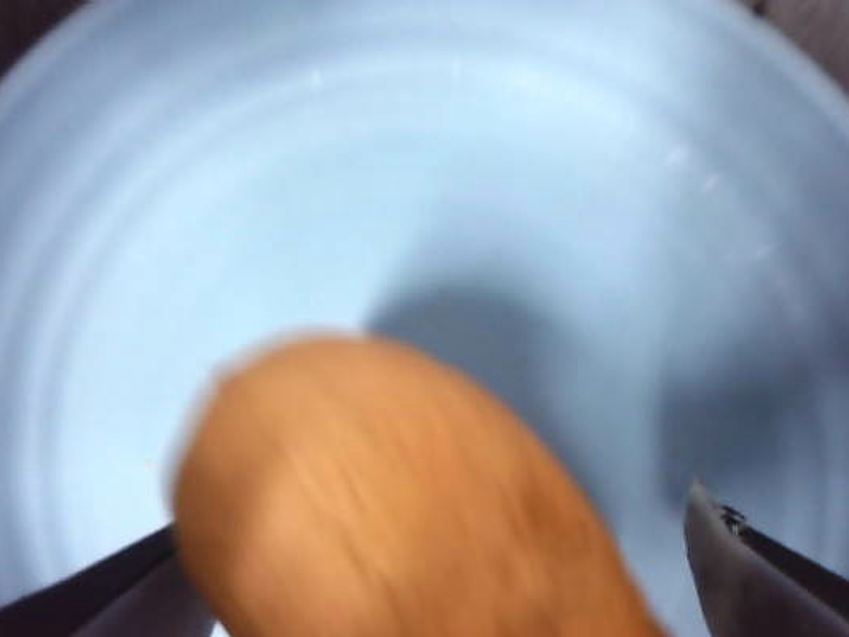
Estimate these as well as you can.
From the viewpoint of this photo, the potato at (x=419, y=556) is 0.09 m away.
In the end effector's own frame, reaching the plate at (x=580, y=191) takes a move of 0.02 m right, 0.06 m up and 0.02 m forward.
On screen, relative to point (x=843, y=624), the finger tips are higher.
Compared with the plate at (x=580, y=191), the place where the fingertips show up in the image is lower.
